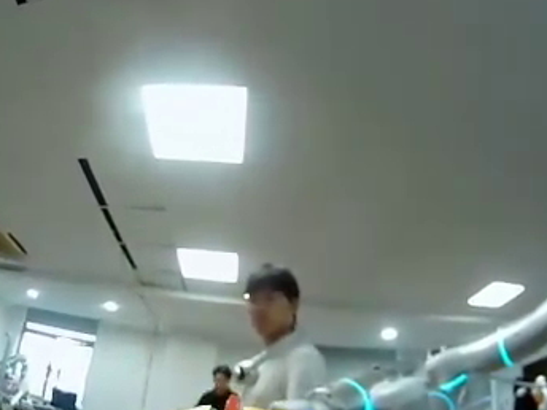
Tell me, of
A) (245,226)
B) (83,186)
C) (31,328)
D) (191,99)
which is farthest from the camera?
(31,328)

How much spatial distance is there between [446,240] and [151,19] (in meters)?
2.927

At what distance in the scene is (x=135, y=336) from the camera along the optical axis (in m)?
4.657

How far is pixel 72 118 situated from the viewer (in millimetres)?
1843

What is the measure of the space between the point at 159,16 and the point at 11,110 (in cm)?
123.4

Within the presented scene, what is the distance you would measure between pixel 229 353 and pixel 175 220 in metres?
2.921

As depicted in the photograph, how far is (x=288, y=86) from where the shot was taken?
1.777 metres

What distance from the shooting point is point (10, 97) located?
5.297ft

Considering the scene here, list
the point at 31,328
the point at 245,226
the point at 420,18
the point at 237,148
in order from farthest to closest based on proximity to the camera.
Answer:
the point at 31,328 > the point at 245,226 > the point at 237,148 > the point at 420,18

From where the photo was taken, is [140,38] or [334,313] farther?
[334,313]

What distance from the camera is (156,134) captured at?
6.416ft

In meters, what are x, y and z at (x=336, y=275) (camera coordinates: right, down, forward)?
(0.678, 0.736, 3.499)

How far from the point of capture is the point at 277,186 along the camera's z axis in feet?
7.986

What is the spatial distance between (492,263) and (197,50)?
356.0 centimetres

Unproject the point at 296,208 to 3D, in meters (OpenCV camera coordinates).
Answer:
(0.180, 0.029, 2.631)

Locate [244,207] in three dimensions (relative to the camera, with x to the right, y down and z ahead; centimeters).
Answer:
(-22.7, 1.8, 262.0)

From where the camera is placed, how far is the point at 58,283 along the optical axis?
3.658m

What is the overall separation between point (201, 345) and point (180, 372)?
0.537 metres

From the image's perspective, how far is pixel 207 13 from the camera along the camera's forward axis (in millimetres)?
1420

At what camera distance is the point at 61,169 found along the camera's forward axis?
7.204ft

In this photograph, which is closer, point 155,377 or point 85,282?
point 85,282

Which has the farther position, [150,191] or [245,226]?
[245,226]

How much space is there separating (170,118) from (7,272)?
3613 millimetres
